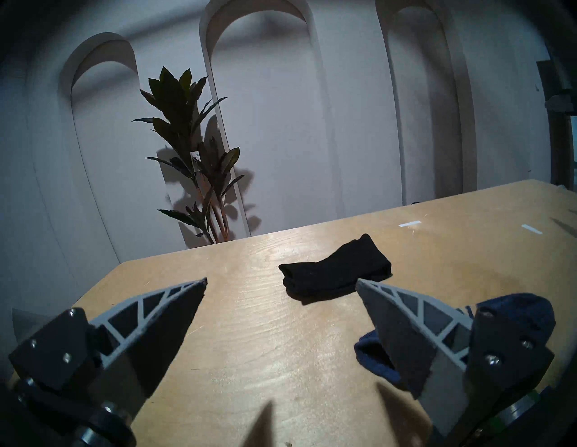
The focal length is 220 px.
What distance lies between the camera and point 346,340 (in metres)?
0.202

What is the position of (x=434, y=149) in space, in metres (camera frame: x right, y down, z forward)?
(1.356, -0.657, 1.830)

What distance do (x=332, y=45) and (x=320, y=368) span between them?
6.017 feet

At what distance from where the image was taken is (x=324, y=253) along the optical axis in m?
0.371

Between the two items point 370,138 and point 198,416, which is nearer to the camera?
point 198,416

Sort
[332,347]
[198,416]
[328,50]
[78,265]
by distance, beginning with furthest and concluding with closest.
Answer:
[78,265] > [328,50] > [332,347] > [198,416]

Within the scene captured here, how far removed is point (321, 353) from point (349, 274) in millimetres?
111

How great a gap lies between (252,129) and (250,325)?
1.682 metres

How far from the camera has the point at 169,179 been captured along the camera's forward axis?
5.098 feet

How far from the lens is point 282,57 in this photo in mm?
1535

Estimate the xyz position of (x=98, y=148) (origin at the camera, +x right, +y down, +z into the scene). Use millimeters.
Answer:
(-1544, -610, 1580)

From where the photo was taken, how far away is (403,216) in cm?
44.9

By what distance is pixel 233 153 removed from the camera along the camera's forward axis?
146.1cm

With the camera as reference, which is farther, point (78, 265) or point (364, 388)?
point (78, 265)

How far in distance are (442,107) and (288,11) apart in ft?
5.036

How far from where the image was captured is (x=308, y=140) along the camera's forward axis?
5.681 feet

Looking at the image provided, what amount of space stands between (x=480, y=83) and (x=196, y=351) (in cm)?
256.7

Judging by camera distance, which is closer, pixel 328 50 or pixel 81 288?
pixel 328 50

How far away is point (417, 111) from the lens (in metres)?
1.724

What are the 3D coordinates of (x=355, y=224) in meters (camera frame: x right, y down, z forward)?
(0.150, 0.004, 0.461)

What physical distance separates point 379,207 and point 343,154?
1.747 feet

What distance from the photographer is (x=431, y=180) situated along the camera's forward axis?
1.914 m

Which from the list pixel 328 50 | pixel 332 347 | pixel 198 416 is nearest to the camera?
pixel 198 416
